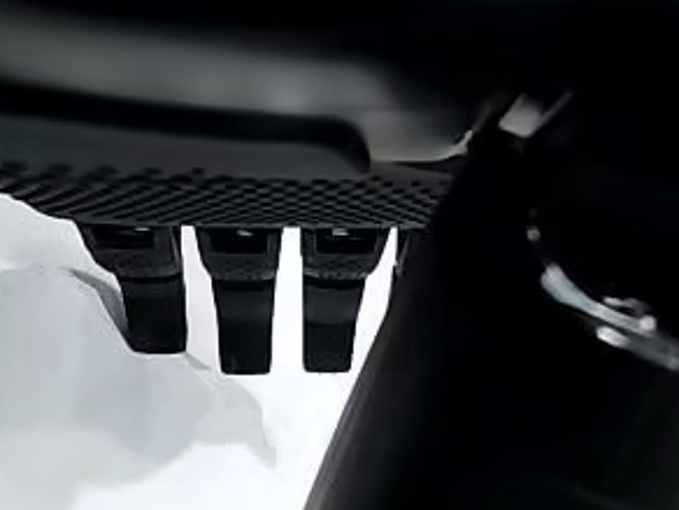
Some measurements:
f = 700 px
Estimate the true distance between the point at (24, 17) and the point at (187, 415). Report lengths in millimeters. approximately 135 millimetres
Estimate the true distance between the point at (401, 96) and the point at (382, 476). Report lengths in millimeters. approximately 32 millimetres
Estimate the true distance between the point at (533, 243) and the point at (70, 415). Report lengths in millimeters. approximately 123 millimetres
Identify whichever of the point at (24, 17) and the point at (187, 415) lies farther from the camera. the point at (187, 415)
